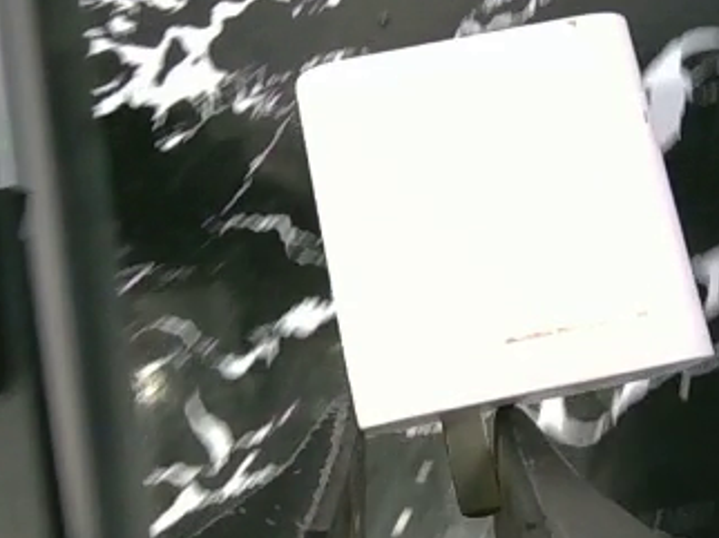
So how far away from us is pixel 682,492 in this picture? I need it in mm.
203 mm
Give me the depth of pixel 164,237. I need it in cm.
28.7 cm
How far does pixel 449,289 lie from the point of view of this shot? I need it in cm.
12.3 cm
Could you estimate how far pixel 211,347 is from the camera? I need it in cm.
27.2 cm
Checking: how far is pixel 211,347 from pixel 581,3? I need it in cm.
14.7 cm
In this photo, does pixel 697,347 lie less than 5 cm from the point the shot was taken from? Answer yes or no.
No
